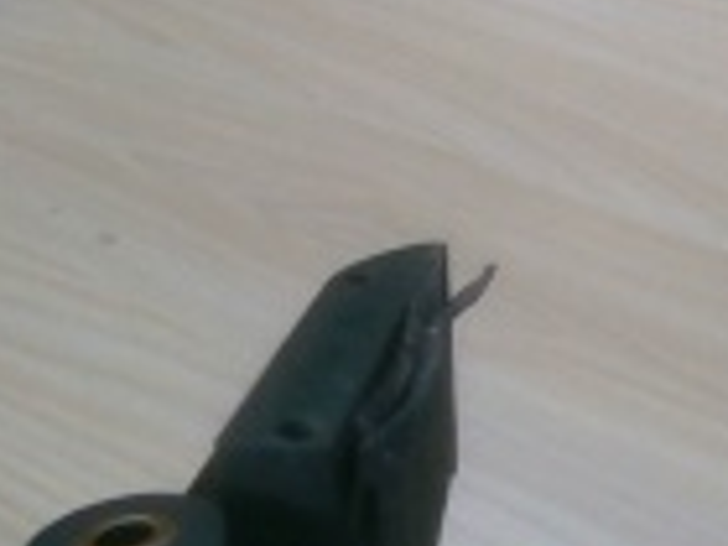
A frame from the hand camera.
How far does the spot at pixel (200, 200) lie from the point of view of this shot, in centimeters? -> Around 45.1 centimeters
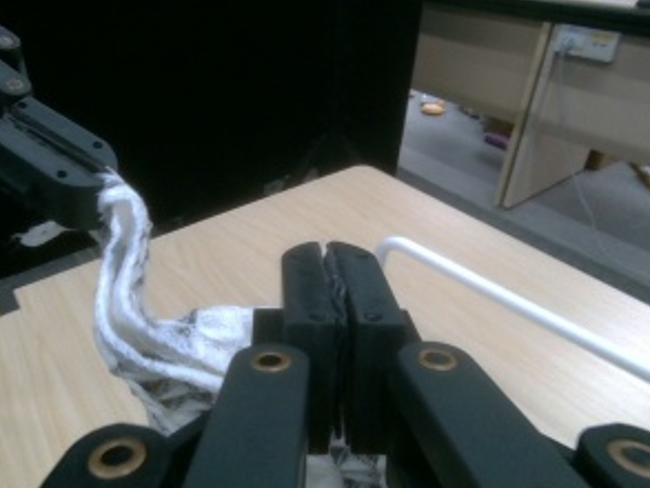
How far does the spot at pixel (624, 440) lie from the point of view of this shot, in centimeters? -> Around 6.0 centimeters
